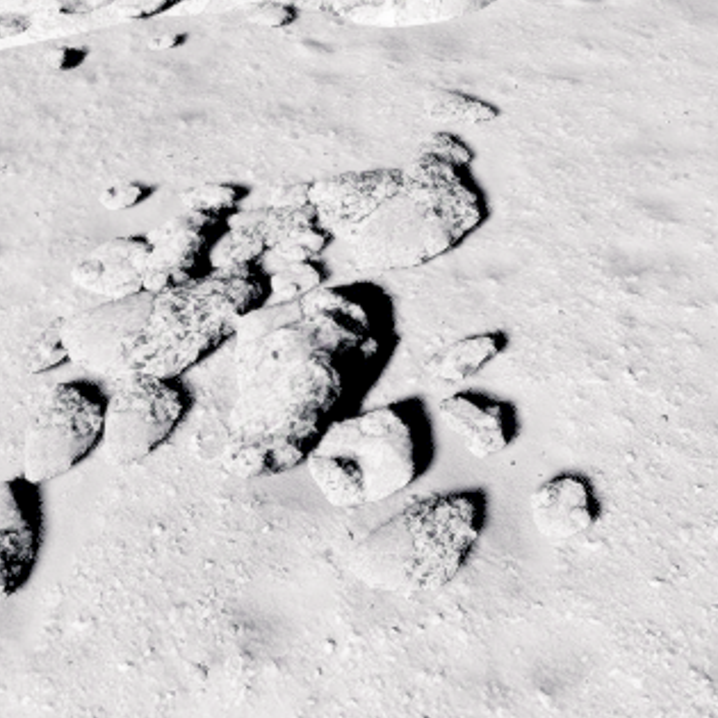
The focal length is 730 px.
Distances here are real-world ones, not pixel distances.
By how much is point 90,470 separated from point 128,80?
7.54 meters

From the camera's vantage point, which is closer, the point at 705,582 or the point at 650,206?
the point at 705,582

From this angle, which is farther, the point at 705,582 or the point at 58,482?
the point at 58,482

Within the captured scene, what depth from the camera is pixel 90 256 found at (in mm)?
9122

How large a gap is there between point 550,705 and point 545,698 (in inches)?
2.2

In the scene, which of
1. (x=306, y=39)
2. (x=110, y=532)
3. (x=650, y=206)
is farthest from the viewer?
(x=306, y=39)

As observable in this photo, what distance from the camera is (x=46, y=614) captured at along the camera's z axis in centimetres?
647

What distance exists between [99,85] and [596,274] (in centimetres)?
885

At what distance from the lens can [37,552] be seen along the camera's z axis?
22.5ft

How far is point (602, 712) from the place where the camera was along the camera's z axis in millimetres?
5009

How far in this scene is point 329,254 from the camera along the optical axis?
870 centimetres

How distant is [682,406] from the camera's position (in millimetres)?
6410

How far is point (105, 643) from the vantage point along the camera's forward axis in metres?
6.19

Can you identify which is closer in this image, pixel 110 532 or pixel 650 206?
pixel 110 532

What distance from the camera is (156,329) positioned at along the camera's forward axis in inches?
314

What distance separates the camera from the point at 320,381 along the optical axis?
6803 mm

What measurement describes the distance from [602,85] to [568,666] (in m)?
8.14

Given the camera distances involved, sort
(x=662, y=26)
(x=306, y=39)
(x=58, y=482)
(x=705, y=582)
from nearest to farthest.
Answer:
(x=705, y=582) < (x=58, y=482) < (x=662, y=26) < (x=306, y=39)

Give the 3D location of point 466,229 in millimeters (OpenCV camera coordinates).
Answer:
(1283, -1506, 8374)

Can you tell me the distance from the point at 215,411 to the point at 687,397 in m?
4.57

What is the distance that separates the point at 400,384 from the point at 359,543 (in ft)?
5.72

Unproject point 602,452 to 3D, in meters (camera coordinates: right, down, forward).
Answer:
(2.21, 0.84, 6.29)

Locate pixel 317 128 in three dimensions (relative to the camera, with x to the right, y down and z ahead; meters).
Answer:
(-0.51, -3.26, 10.54)
